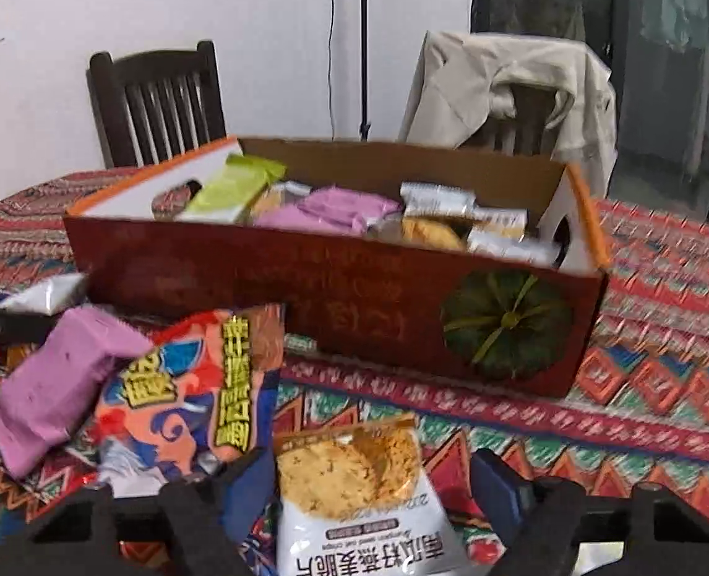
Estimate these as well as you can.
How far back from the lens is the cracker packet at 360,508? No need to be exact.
Approximately 14 cm
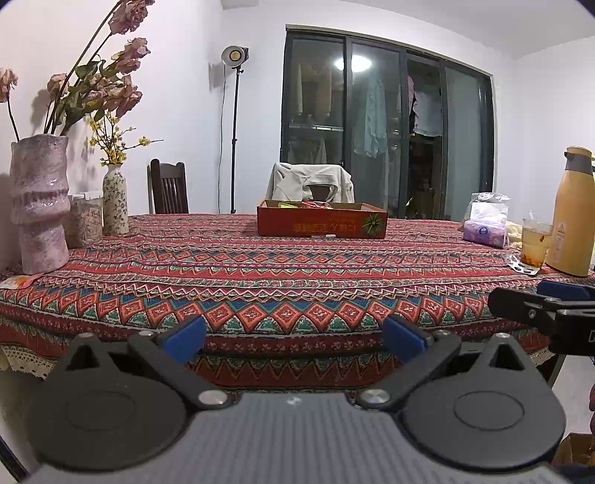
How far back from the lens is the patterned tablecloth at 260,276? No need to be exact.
Approximately 41 cm
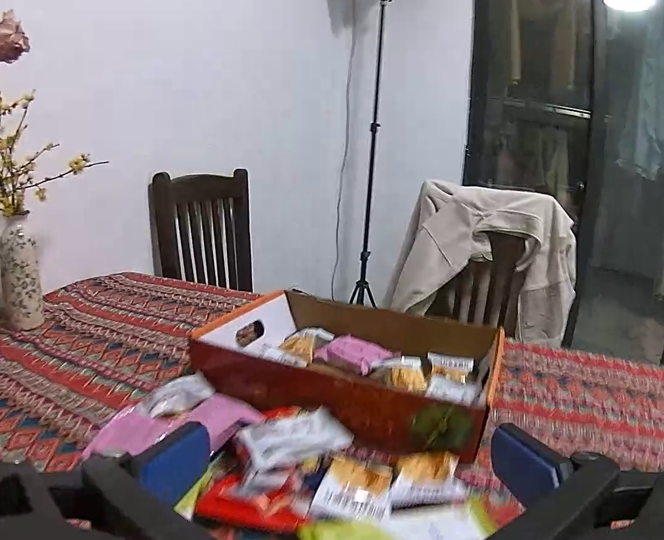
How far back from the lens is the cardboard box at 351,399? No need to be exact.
Approximately 42 cm
